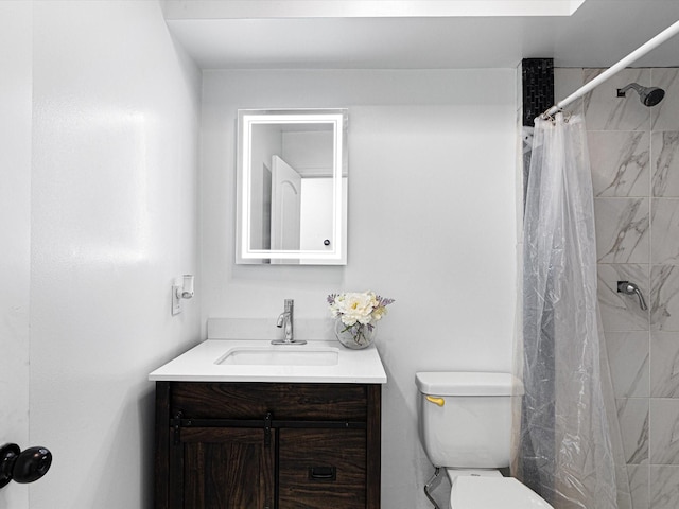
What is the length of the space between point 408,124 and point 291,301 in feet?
3.10

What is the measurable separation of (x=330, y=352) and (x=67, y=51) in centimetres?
139

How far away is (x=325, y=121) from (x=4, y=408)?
1762mm

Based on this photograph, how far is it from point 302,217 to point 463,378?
963 mm

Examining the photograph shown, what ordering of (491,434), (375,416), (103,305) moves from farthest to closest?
(491,434), (375,416), (103,305)

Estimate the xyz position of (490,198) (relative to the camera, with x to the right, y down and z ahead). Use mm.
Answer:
(671, -247, 2217)

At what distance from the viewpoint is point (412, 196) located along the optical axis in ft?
7.30

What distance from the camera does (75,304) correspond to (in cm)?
120

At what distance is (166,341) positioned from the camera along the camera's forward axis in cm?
181

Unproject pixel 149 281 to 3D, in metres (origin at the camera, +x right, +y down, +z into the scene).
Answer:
(-0.63, 0.09, 1.65)

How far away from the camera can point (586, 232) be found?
1777 mm

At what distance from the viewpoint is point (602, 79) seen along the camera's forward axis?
1.56m

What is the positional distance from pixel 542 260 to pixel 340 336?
853 mm

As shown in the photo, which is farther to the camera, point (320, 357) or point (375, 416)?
point (320, 357)

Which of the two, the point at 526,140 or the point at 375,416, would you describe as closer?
the point at 375,416

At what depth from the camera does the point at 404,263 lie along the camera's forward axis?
2.22m

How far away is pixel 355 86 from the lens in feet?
7.32

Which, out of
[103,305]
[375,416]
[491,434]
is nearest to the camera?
[103,305]

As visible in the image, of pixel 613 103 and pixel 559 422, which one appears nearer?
pixel 559 422

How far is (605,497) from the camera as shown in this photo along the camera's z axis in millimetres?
1731

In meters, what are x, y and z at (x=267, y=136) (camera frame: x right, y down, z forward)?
(-0.32, -0.53, 2.23)

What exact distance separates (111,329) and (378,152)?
1343mm

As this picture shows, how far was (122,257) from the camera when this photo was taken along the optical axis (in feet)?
4.74
